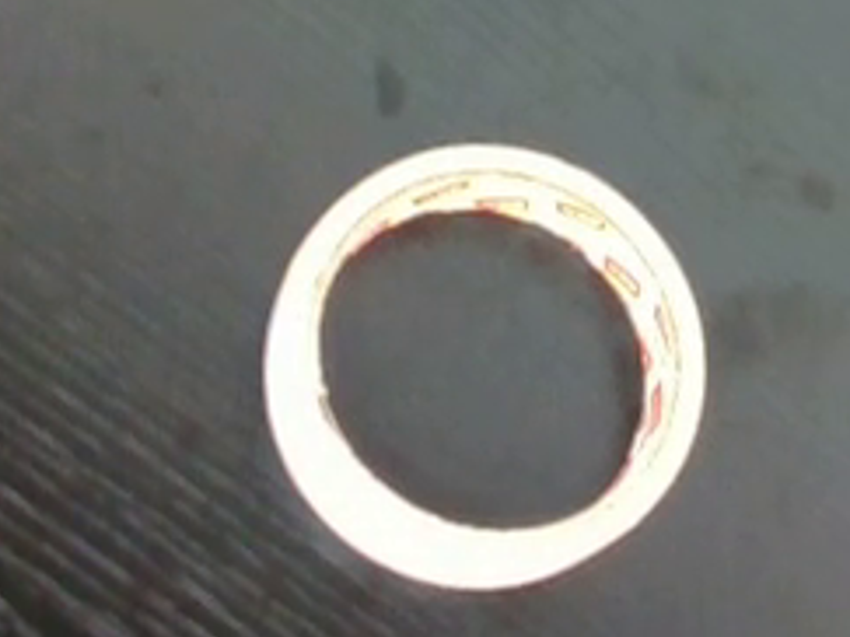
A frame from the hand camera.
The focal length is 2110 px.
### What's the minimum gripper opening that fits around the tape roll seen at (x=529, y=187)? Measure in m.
0.095 m

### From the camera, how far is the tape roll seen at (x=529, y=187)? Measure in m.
0.473 m

